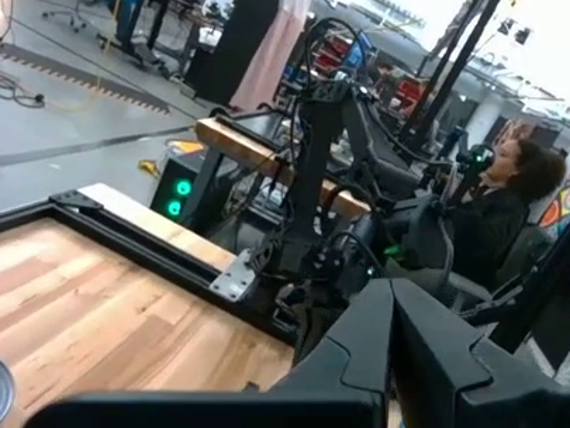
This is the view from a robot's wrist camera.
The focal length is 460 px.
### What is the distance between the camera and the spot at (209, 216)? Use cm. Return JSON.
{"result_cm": 231.4}

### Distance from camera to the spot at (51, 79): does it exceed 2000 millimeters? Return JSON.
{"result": true}

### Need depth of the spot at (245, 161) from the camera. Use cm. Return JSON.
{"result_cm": 178.5}

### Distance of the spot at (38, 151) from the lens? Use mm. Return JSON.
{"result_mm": 2945}

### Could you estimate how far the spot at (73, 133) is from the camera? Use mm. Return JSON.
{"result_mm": 3392}

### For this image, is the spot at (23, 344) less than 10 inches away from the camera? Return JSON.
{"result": false}

